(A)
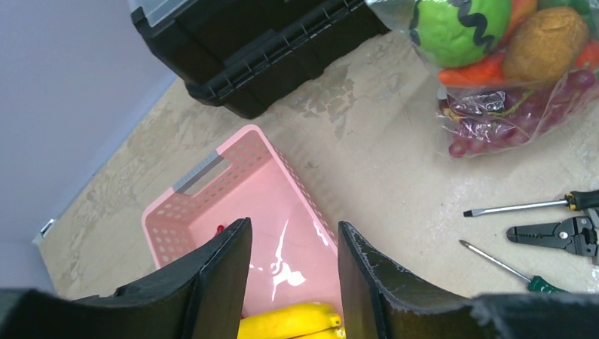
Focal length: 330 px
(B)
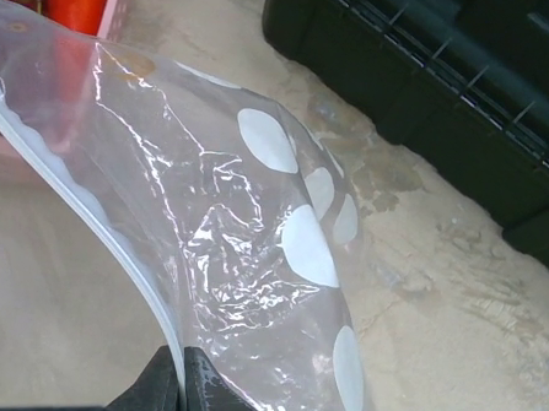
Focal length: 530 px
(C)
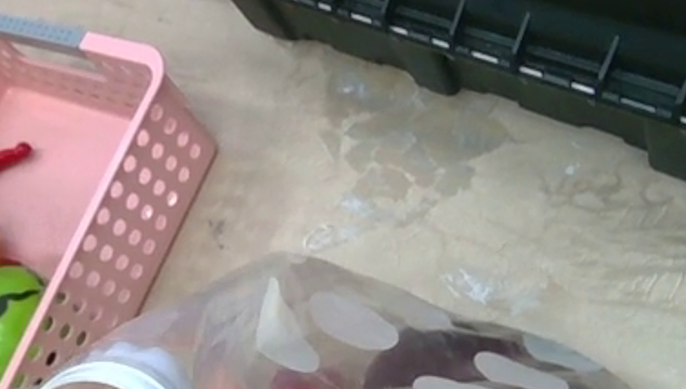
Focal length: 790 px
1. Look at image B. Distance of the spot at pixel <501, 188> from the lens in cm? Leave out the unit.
38.3
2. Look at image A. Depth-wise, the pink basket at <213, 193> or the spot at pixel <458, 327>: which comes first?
spot at pixel <458, 327>
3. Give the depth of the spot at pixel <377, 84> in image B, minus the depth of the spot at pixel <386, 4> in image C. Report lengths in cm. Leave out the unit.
6.7
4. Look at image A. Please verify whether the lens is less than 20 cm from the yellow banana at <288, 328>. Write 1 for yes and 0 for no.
0
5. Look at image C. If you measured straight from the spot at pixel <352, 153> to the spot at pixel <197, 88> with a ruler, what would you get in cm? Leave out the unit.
11.7
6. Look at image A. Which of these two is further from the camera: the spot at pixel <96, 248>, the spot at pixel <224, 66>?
spot at pixel <96, 248>
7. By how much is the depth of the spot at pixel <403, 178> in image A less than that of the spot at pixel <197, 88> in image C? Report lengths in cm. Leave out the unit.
8.1
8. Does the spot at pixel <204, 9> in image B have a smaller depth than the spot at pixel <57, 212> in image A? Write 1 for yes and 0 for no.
1
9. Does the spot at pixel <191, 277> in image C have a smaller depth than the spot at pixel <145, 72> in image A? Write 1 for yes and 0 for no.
1
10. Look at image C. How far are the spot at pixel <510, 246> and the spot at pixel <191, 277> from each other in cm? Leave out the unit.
16.8
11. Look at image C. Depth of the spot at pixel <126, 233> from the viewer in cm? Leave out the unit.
39.4
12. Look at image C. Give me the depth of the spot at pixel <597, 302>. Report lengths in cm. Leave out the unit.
36.7
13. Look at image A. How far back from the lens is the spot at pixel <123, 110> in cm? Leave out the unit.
61.3
